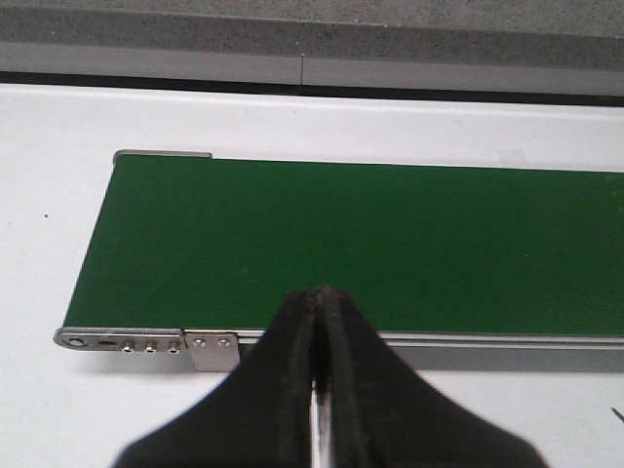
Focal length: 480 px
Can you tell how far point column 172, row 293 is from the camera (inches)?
Around 13 in.
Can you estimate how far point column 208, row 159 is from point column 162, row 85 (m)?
About 0.20 m.
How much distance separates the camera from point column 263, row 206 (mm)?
Roughly 369 mm from the viewpoint.
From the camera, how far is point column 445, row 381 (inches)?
I'd say 14 in.
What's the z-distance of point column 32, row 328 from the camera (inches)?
Somewhere near 15 in.
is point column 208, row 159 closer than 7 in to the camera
No
